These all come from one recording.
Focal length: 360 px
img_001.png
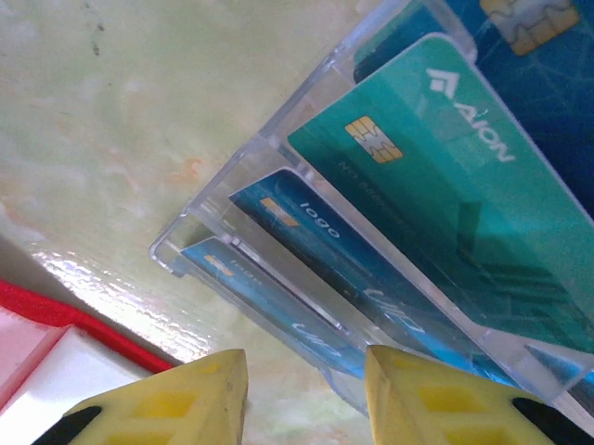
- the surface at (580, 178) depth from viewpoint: 6.1 cm
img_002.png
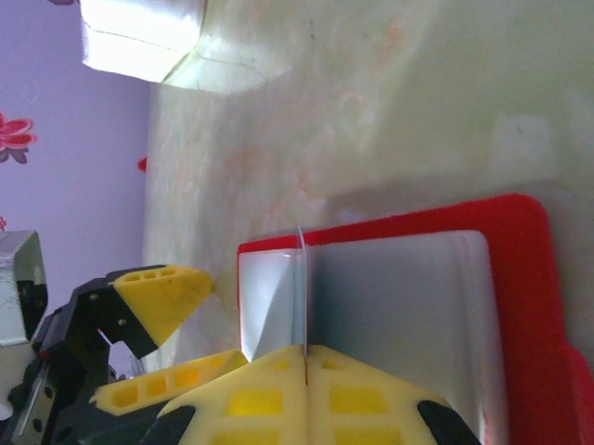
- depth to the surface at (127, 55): 36.3 cm
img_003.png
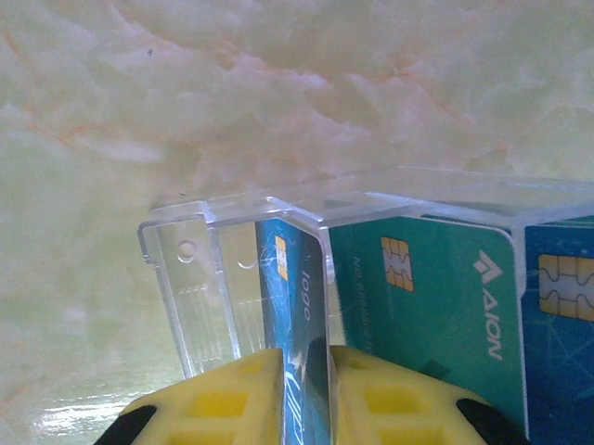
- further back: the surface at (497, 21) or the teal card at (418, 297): The surface at (497, 21)
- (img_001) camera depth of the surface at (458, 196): 6.9 cm
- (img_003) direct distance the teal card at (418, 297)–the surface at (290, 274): 3.3 cm
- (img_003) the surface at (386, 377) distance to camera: 7.3 cm
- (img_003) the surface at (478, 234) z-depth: 6.2 cm
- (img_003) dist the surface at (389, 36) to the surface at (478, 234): 10.4 cm
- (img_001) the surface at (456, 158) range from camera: 6.2 cm
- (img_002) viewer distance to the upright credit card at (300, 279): 13.6 cm
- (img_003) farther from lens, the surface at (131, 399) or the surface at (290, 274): The surface at (131, 399)
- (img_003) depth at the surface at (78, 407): 15.1 cm
